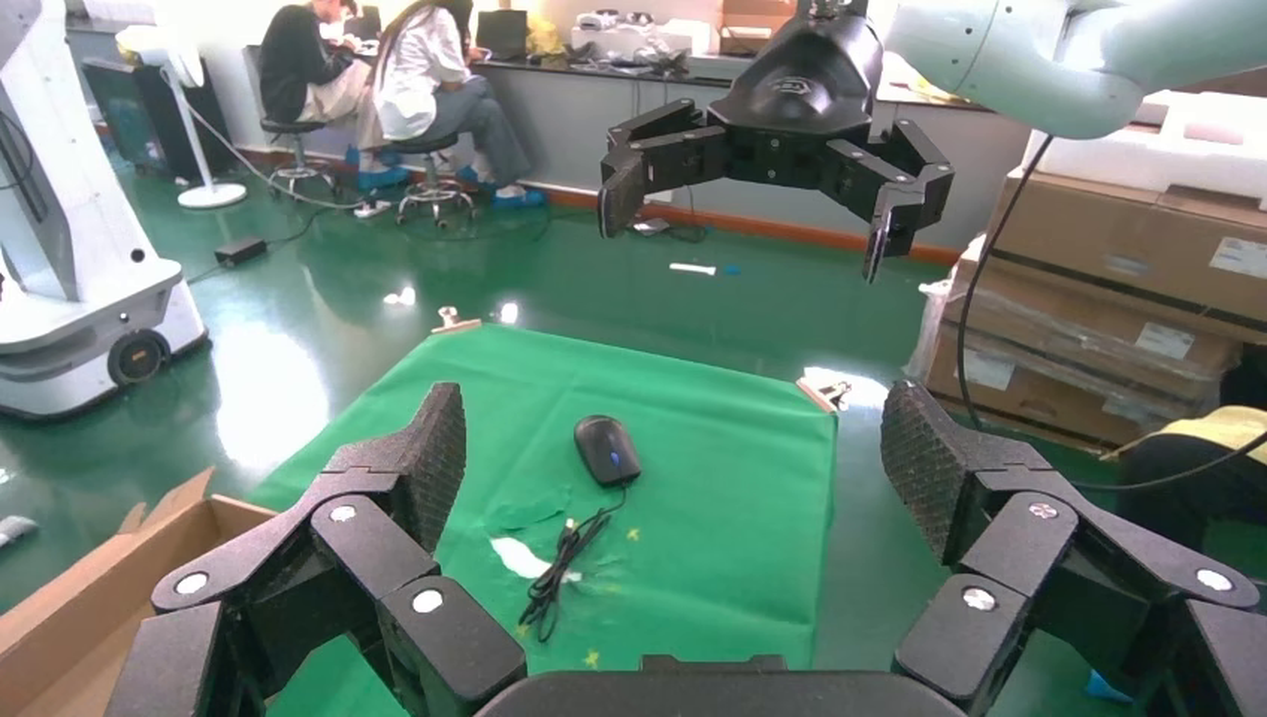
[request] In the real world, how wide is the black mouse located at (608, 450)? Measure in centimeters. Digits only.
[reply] 5.8
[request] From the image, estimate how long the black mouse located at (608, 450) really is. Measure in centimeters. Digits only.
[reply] 8.8
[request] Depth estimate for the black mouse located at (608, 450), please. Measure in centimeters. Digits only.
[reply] 72.2
